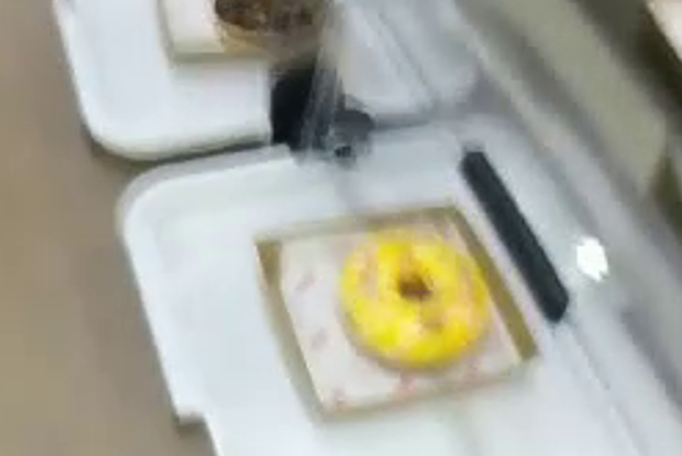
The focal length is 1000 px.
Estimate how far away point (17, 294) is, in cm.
63.4
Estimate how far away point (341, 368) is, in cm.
60.8
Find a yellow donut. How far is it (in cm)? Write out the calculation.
Position in the image: (415, 299)
Opposite edges: (343, 301), (490, 301)
Size in pixels = 490 - 343 = 147 px
Real size ~ 9.1 cm
Distance = focal length * real size / size in pixels = 1000 * 9.1 / 147 = 61.9 cm
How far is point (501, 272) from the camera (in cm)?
64.0
